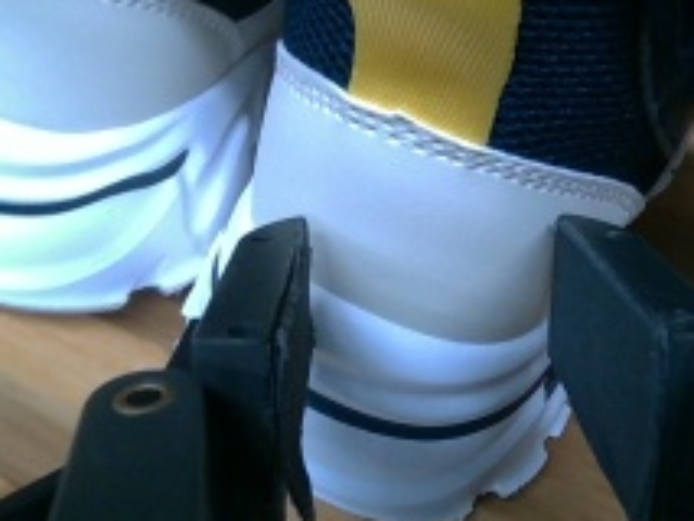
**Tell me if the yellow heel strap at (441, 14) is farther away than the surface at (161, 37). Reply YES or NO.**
NO

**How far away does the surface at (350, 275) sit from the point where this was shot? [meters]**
I'd estimate 0.104 m.

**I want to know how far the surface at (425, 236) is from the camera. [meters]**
Somewhere near 0.105 m.

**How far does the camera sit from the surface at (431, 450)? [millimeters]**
Close to 128 mm.

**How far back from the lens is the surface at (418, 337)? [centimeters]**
Depth: 11.2 cm.

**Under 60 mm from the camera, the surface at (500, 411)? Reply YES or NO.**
NO

